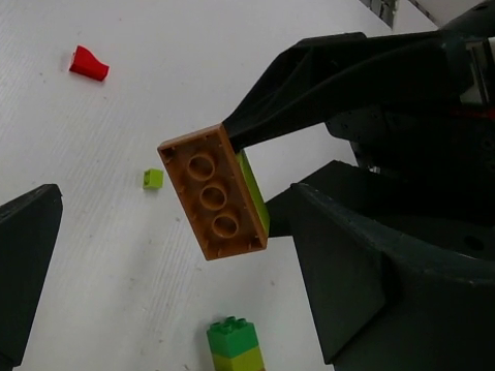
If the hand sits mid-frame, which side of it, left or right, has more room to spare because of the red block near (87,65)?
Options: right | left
right
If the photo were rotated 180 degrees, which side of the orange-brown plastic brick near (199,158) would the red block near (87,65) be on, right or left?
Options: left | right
right
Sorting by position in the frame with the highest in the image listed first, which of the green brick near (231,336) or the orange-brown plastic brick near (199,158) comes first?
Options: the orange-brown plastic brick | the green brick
the orange-brown plastic brick
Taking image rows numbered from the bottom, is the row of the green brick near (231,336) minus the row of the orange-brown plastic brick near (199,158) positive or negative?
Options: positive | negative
negative
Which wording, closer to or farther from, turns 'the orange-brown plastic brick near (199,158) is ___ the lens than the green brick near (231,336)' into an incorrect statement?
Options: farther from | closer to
farther from
